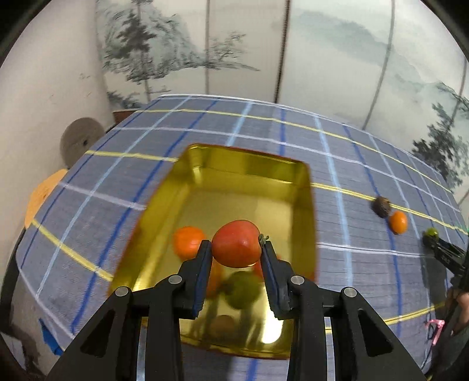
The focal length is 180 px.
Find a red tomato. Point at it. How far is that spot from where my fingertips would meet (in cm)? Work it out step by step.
Where the fingertips would meet: at (234, 245), depth: about 13.1 cm
Red tomato: at (235, 243), depth: about 10.5 cm
Forward = object depth - fingertip depth = 10.5 - 13.1 = -2.6 cm
Right of the fingertips: about 0.1 cm
Down from the fingertips: about -0.8 cm
Straight-line distance = sqrt(forward^2 + right^2 + down^2) = sqrt((-2.6)^2 + 0.1^2 + (-0.8)^2) = 2.7 cm
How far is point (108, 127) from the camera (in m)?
1.324
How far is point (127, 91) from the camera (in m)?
1.082
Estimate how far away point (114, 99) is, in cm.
115.3
